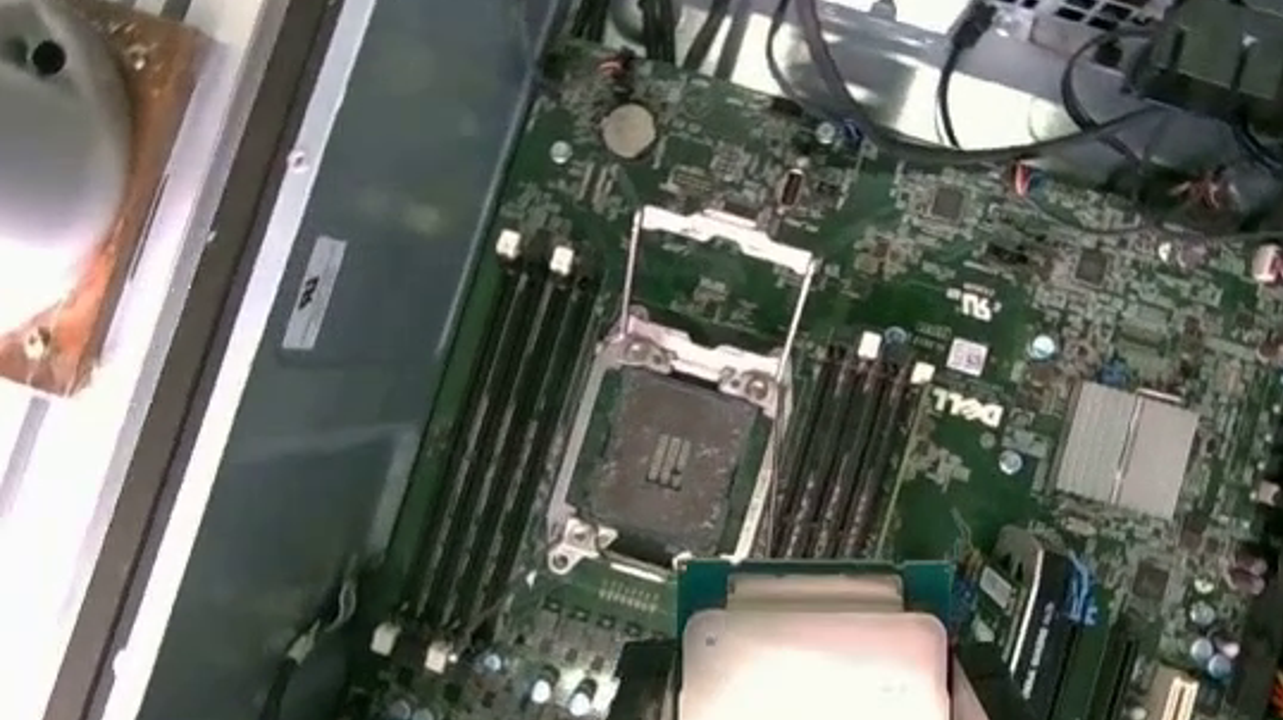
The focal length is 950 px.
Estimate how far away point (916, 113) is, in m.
0.374
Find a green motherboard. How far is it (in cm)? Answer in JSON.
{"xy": [1026, 373], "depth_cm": 35.2}
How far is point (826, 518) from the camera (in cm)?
34.6
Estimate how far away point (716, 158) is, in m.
0.360
